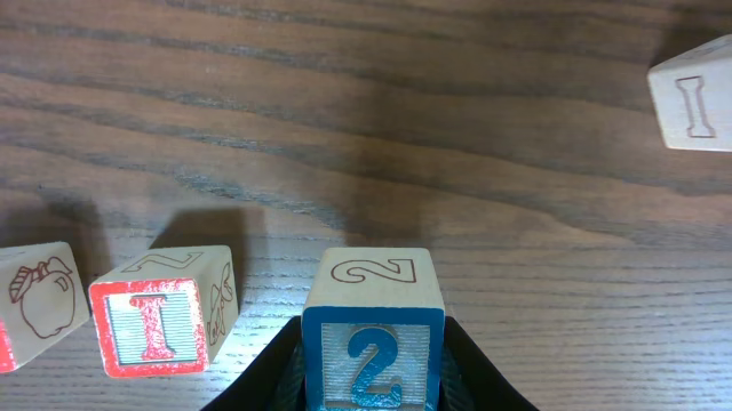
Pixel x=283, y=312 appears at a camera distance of 13.8 centimeters.
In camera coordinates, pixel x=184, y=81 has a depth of 12.0 centimeters.
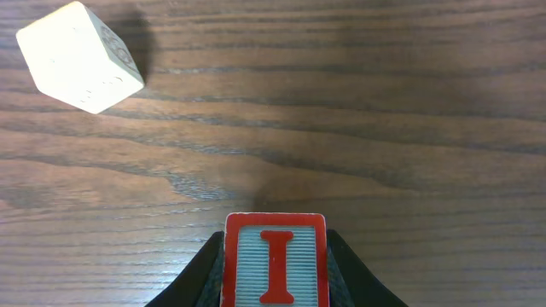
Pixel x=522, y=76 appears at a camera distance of 12.5 centimeters.
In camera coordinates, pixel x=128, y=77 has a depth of 12.3 centimeters.
